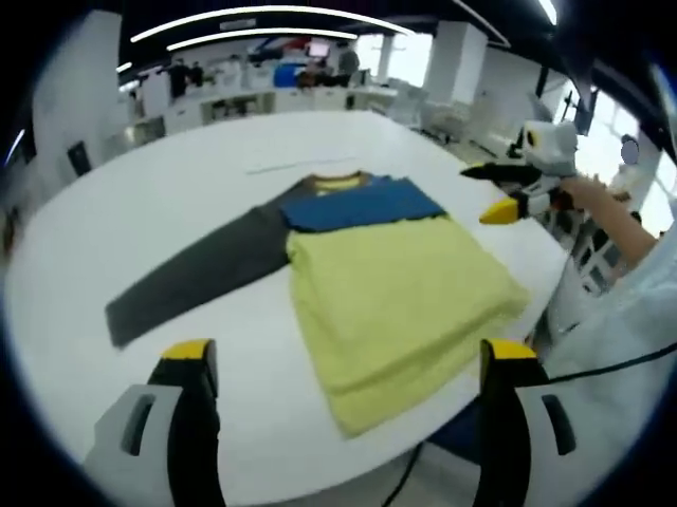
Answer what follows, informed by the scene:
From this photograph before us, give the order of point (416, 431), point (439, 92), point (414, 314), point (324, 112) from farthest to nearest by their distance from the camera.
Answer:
point (439, 92) → point (324, 112) → point (414, 314) → point (416, 431)

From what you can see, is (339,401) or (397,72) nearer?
(339,401)

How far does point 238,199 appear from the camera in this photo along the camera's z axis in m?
0.399

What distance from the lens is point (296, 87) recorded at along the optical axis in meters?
1.887

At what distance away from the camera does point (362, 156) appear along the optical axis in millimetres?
600

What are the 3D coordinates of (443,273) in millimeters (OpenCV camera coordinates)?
(150, 40, 324)

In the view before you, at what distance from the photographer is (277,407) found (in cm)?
17.4

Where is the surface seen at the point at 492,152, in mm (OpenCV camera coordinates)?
(3028, -1976, 3658)

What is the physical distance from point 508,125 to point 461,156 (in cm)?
153.5

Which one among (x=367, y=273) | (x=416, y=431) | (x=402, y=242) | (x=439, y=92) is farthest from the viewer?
(x=439, y=92)

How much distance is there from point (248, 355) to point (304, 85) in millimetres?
2536

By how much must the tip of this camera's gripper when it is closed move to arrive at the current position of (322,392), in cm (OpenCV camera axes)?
(-2.3, 9.6, 6.8)

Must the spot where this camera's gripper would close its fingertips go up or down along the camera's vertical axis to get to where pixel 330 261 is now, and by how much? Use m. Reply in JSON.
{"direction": "up", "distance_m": 0.031}

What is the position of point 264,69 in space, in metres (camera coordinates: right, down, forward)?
(-0.845, -1.842, 1.658)

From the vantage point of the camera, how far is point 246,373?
0.193 metres

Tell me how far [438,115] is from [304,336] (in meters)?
3.730

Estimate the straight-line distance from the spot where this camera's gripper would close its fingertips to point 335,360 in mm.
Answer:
117

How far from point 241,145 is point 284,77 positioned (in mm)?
1949

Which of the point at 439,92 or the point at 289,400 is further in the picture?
the point at 439,92

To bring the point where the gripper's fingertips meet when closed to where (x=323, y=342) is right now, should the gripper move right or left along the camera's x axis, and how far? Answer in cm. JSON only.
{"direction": "left", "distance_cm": 2.4}

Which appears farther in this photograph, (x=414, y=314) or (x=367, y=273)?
(x=367, y=273)

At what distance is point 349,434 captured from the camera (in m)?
0.162

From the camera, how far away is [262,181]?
453 millimetres

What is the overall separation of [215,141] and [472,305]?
0.862 metres

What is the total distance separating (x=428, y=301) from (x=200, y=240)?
36.0 centimetres

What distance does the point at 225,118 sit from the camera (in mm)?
3356

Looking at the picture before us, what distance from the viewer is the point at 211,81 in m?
3.354
